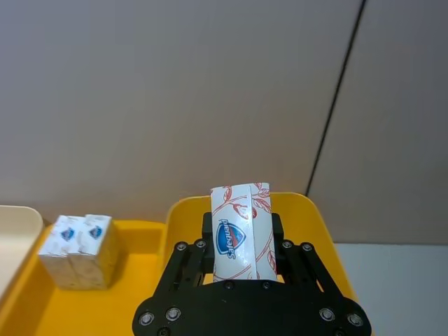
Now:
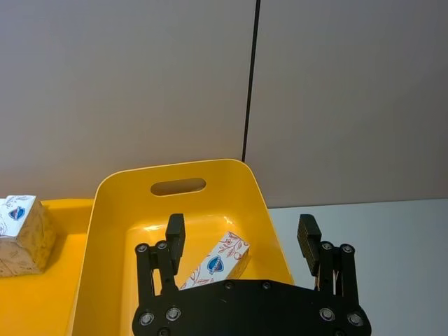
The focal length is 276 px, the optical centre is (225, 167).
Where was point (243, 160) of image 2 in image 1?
[306, 195]
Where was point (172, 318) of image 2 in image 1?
on the gripper
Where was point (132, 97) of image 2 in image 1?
[213, 133]
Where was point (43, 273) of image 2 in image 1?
[108, 289]
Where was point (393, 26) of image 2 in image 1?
out of view
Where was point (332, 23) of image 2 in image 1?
[419, 74]
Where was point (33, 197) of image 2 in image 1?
[109, 218]
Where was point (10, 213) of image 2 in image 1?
[90, 232]
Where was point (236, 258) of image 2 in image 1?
hidden
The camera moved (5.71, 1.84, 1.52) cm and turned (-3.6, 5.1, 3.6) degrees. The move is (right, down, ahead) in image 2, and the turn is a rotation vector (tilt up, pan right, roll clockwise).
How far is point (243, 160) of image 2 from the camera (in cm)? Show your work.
Same point in image 1: (306, 195)
Lens distortion: small
With the camera's turn undone = (306, 195) rotated by (3.6, -5.1, -3.6) degrees = (281, 173)
Disparity in x = 281 - 243 = 38 px
Pixels from centre = 281 - 225 = 56 px
Depth = (focal length * move right - pixels from centre * move ahead) / disparity = (276 * 5.71 - 56 * 1.52) / 38 = (1575.96 - 85.12) / 38 = 1490.84 / 38 = 39.2 cm
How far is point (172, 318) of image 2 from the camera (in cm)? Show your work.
Same point in image 1: it moves with the camera, so can't triangulate
Depth ≈ 10.9 cm
